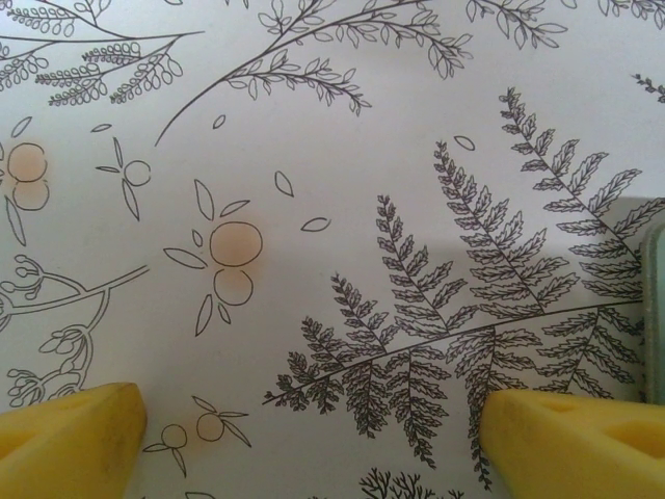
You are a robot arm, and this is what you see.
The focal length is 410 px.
Prompt: So which is further, the surface at <53, 423> or the surface at <519, 300>? Answer in JSON.
Response: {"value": "surface at <519, 300>"}

Prompt: Give me the range from the camera to the surface at <83, 252>. (Unit: cm) Answer in JSON.
Response: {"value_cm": 9.9}

Prompt: What distance separates the surface at <292, 440> from the camera, in cm? Answer in JSON.
Response: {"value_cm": 9.3}

Prompt: In this picture, how far from the camera is the surface at <234, 21>, in cm? Answer in JSON.
Response: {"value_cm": 9.8}

Prompt: How far away does the surface at <228, 165> sit from the point where this was shot, in cm? Answer in JSON.
Response: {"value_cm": 9.7}

Prompt: how far is the surface at <83, 252> from the surface at <234, 21> in real life
(Unit: cm) Answer in JSON.
Response: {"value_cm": 6.8}

Prompt: depth of the surface at <74, 112>
(Unit: cm) Answer in JSON.
Response: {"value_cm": 10.0}

